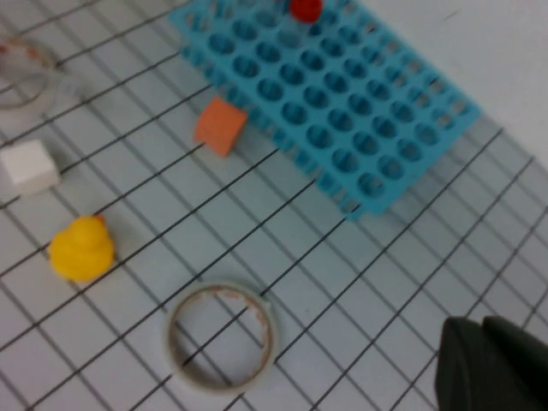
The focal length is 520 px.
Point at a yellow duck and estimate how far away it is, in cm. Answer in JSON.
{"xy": [80, 248], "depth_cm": 42.3}
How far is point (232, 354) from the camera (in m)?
0.453
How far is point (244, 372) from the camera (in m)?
0.450
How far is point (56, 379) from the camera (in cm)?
41.2
